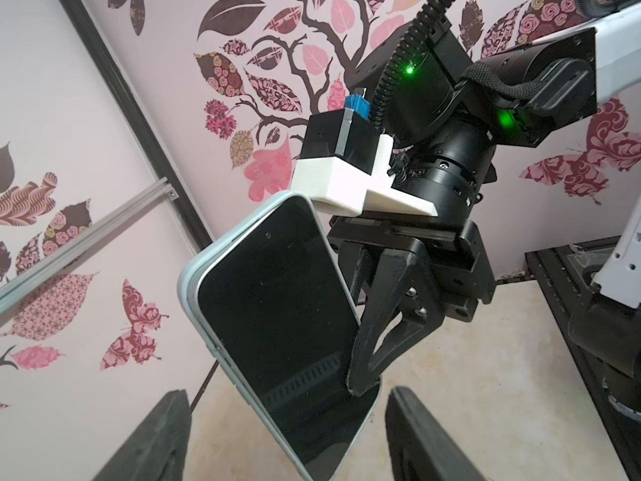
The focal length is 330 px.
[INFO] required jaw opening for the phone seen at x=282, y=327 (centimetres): 7.7
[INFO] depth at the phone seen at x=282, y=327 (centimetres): 16.0
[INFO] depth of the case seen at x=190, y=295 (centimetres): 13.1
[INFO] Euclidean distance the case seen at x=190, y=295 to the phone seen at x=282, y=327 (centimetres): 5.0
